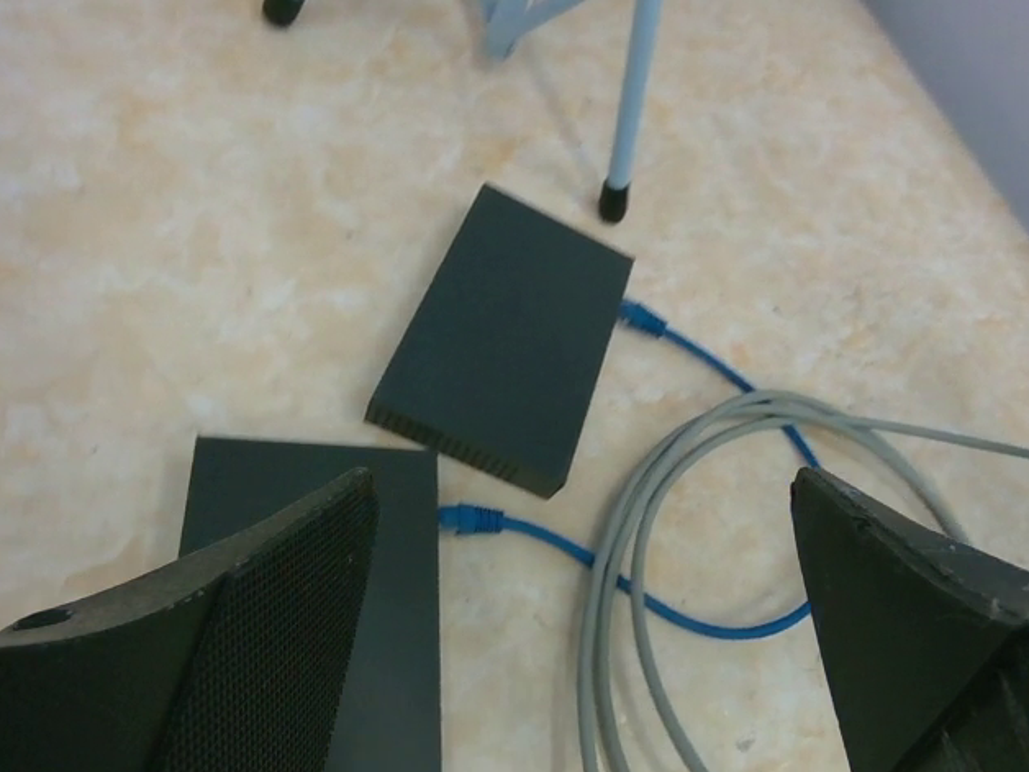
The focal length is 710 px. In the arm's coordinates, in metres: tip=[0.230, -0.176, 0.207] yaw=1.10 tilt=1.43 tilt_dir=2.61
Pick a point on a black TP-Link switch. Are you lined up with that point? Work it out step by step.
Black TP-Link switch: pixel (485, 389)
Where the gripper would land if lowered straight down: (427, 645)
Error right in the image ~ 0.013 m
Error up in the image ~ 0.121 m
Image right, in the arm's axes = (cos(yaw), sin(yaw)) = (cos(1.10), sin(1.10)) = (0.454, 0.891)
Image up, in the arm's axes = (-sin(yaw), cos(yaw)) = (-0.891, 0.454)
Move = error right * image right + error up * image up = 0.013 * (0.454, 0.891) + 0.121 * (-0.891, 0.454) = (-0.102, 0.067) m
New position = tip + move = (0.230, -0.176) + (-0.102, 0.067) = (0.128, -0.109) m
Distance to move = sqrt((-0.102)**2 + 0.067**2) = 0.122 m
Lined up (within 0.02 m)? 0.122 >= 0.02, so no
